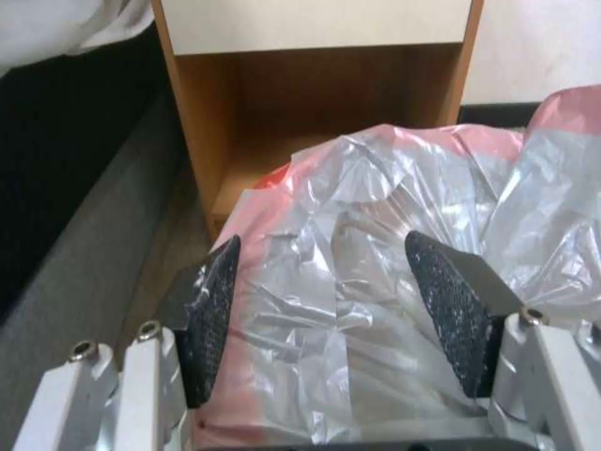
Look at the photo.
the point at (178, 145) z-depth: 70.5 centimetres
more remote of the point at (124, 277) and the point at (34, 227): The point at (124, 277)
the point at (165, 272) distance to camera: 56.4 centimetres
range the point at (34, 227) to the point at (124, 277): 18.6 centimetres
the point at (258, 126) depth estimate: 72.0 centimetres
